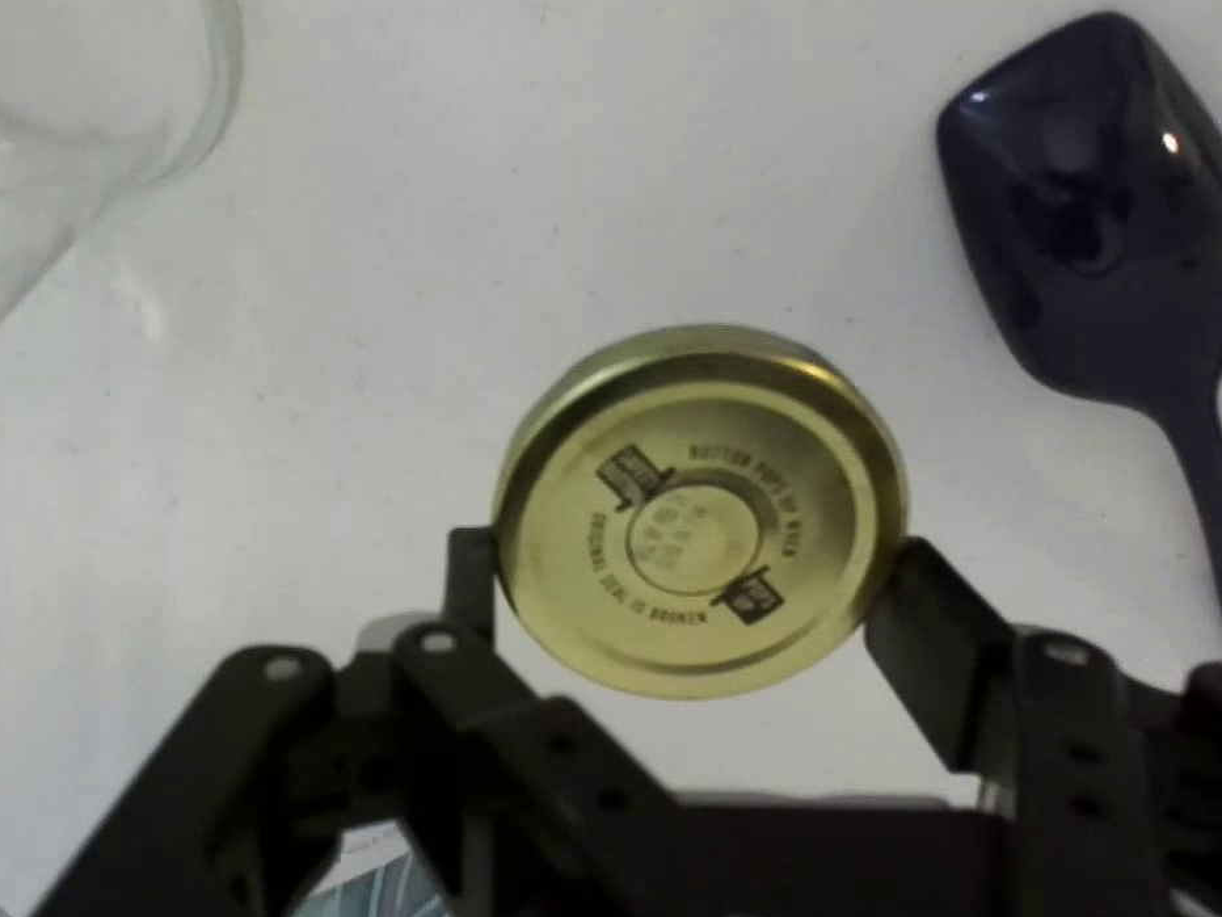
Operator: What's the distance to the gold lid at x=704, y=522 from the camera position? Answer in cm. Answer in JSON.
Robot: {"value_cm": 15.3}
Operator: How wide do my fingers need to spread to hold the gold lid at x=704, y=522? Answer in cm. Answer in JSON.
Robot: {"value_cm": 6.5}
